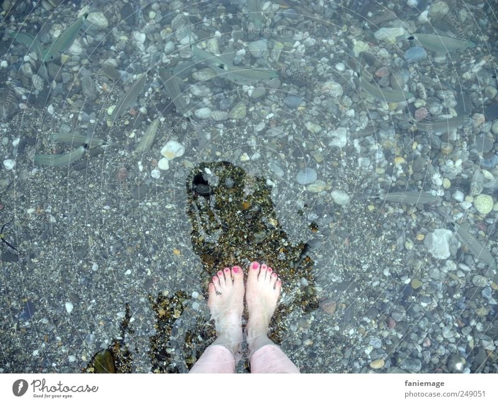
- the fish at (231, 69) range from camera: 149.0 cm
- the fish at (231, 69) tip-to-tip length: 26.0 cm
